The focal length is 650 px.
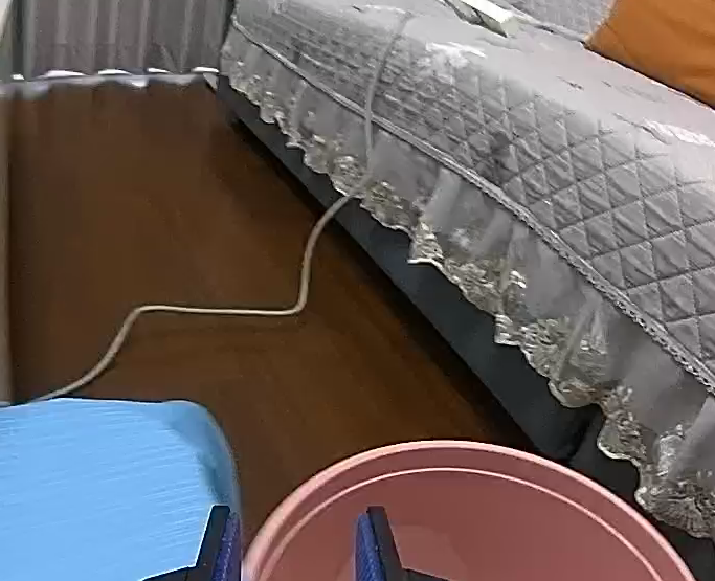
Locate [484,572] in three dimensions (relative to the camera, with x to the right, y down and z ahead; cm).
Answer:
(8.5, 17.8, 38.1)

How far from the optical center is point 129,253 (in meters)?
0.99

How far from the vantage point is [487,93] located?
2.346 feet

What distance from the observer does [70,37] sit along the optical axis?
5.924ft

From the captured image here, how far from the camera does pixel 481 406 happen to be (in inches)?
32.66

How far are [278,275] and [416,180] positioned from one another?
11.41 inches

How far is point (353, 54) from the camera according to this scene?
0.96 m

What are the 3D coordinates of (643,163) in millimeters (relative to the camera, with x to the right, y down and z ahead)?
(260, -120, 540)

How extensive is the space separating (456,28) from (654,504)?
76.6 centimetres

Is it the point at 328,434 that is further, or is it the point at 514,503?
the point at 328,434

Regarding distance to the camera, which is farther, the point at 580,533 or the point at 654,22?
the point at 654,22

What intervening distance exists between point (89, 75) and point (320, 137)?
1226mm

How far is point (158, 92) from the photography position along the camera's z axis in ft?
6.12

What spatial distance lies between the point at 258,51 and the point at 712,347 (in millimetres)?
1131

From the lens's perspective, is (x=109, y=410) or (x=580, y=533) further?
(x=580, y=533)

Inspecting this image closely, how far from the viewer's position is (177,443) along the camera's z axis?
271mm

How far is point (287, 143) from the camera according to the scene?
1191mm
